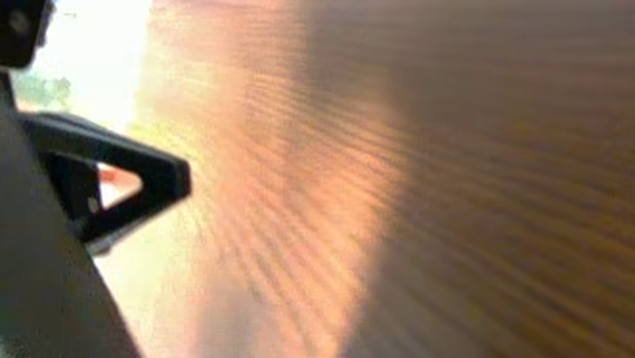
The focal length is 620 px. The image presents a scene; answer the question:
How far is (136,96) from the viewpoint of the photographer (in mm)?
867

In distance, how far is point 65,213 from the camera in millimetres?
266

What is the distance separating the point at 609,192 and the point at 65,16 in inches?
34.12

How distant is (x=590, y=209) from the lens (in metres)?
0.181

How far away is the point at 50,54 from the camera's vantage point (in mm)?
898

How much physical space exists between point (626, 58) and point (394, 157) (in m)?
0.118

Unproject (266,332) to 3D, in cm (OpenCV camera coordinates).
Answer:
(-3.0, 9.3, 37.3)

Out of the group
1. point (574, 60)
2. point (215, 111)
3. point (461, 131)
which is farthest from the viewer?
point (215, 111)

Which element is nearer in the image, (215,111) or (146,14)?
(215,111)

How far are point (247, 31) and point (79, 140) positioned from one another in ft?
0.888

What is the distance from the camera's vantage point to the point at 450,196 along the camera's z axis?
24.2cm

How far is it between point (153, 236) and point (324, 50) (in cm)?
37.0

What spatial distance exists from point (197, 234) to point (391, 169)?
28.2cm

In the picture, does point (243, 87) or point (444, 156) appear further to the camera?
point (243, 87)

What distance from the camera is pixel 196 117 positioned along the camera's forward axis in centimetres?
58.6

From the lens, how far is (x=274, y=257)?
38.2 centimetres

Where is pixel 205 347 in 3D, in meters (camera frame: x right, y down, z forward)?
(-0.083, 0.127, 0.468)

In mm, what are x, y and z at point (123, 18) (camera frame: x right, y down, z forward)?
(-273, -227, 916)

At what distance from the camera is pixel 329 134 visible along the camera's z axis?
34.2 centimetres

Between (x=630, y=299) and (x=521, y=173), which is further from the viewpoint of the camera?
(x=521, y=173)

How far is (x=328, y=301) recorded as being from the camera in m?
0.315

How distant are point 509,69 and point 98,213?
0.543ft

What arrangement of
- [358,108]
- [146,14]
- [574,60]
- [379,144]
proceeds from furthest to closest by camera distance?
[146,14]
[358,108]
[379,144]
[574,60]
